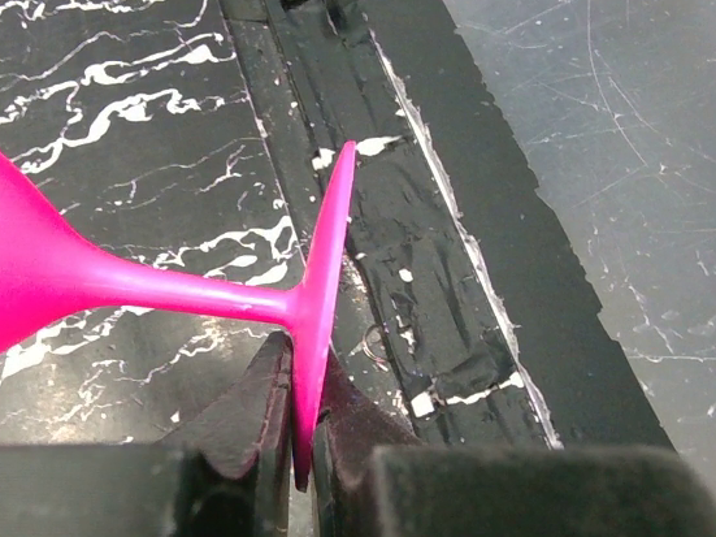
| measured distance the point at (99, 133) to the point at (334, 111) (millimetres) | 163 |
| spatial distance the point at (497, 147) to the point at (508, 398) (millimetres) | 153 |
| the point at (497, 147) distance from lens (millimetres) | 358 |
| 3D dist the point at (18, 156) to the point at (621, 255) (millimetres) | 394 |
